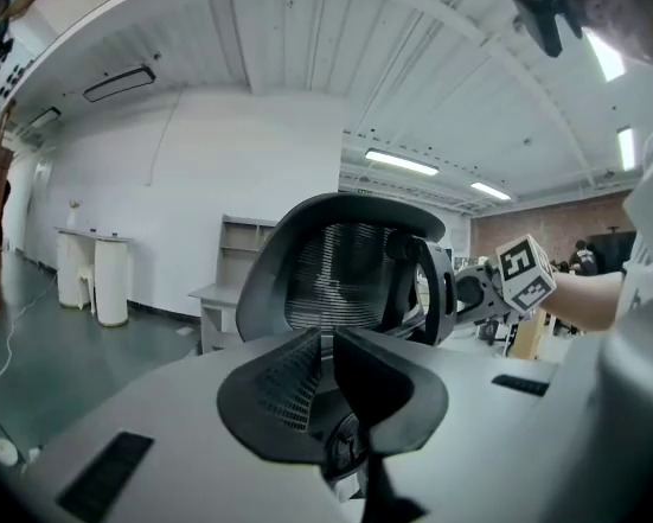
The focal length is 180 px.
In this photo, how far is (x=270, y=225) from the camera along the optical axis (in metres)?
1.478

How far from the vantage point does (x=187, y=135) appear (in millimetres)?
1321

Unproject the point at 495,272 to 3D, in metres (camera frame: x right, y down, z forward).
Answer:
(0.283, 0.025, 0.233)

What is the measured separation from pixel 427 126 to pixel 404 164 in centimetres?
66.1

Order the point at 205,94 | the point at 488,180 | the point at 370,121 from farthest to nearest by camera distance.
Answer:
the point at 488,180 → the point at 370,121 → the point at 205,94

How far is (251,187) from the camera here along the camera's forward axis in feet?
4.912

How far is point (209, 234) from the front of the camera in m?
1.459

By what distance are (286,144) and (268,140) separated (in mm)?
183

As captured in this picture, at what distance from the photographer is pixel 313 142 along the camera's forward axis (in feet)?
5.131

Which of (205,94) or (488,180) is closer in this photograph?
(205,94)

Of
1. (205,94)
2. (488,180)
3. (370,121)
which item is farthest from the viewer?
(488,180)

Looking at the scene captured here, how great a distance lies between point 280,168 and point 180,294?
5.028 ft

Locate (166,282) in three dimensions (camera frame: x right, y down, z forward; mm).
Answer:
(-1535, 239, 1408)

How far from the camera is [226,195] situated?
4.792ft

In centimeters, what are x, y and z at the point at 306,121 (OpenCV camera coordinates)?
(-22.1, -144.7, 153.3)

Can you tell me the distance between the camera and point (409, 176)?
3.356 meters

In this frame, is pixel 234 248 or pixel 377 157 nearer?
pixel 234 248

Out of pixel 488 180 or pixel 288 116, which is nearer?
pixel 288 116

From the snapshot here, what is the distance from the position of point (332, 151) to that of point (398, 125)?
130.2 cm

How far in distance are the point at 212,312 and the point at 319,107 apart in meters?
2.236

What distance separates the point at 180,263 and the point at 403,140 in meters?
3.348

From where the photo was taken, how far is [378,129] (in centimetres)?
215.1

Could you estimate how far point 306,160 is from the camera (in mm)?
1566
